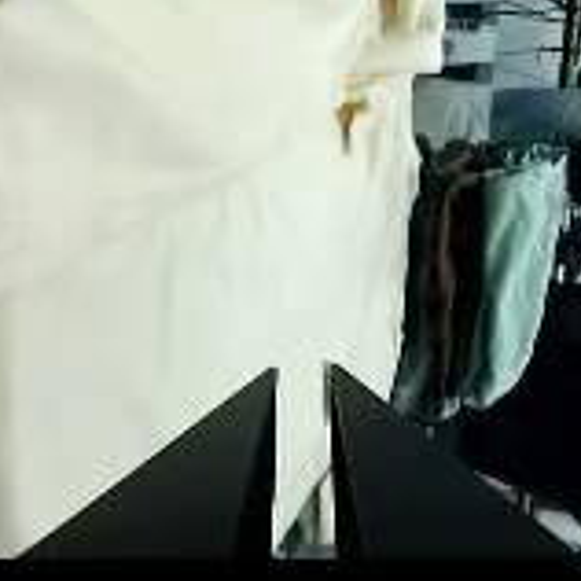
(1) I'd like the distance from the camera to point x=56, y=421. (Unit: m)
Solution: 0.379
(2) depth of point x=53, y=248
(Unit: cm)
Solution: 35.7
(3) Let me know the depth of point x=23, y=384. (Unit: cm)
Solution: 35.5
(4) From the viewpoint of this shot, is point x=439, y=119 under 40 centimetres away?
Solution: Nope.
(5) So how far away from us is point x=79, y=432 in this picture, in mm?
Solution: 396
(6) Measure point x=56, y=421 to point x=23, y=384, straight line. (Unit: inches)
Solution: 1.2
